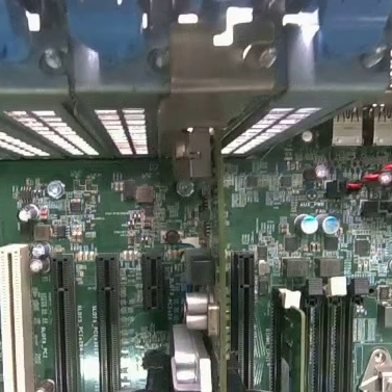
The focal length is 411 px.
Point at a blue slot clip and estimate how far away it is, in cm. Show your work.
Location: (97, 18)
Opposite edges: (69, 20), (140, 17)
Size in the image = sqrt((140 - 69)^2 + (20 - 17)^2) = 71 px
Physical size ≈ 1.2 cm
Depth = focal length * physical size / size in the image = 411 * 1.2 / 71 = 6.9 cm
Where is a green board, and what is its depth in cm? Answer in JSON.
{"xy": [117, 227], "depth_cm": 18.8}
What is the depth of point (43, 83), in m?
0.077
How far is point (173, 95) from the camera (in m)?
0.082
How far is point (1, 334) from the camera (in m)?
0.189
